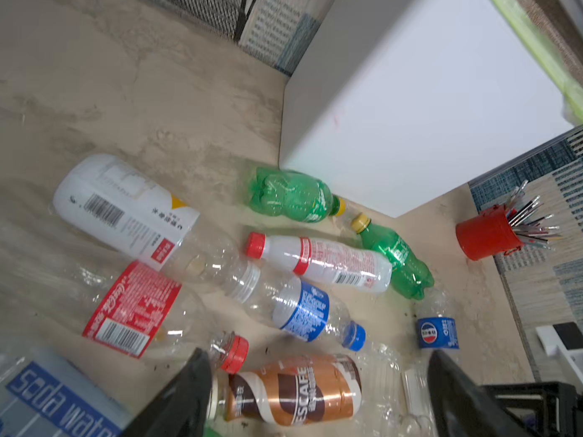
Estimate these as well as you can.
Of the surface at (143, 134) and the brown coffee bottle @ (294, 388), the one in front from the camera's view is the brown coffee bottle @ (294, 388).
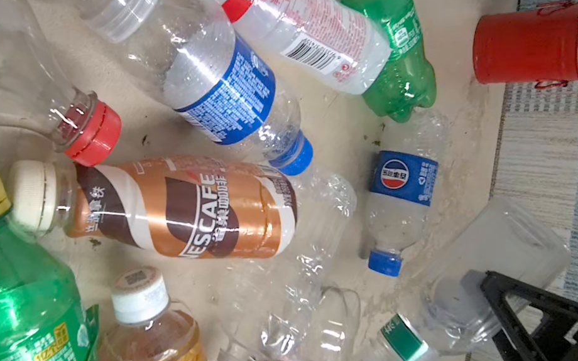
Of the surface at (258, 17) and the brown-and-white coffee bottle @ (183, 208), the one in front from the camera's view is the brown-and-white coffee bottle @ (183, 208).
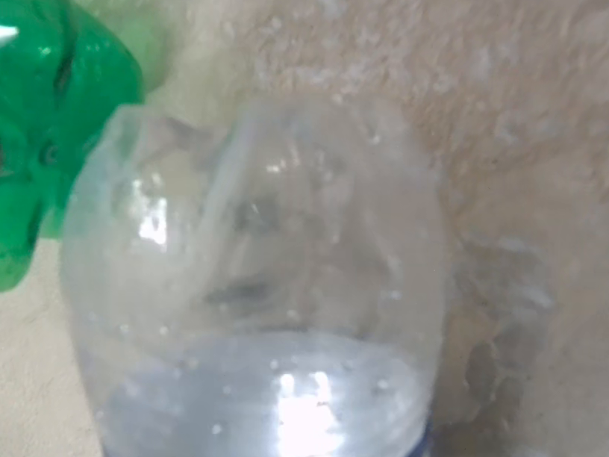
Of the surface at (20, 139) and the surface at (330, 101), the one in front from the camera's view is the surface at (20, 139).
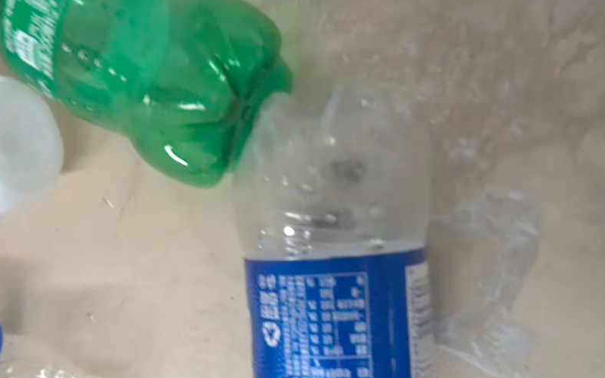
Of the surface at (441, 357) and the blue-labelled bottle @ (339, 326), the one in front from the camera's view is the blue-labelled bottle @ (339, 326).
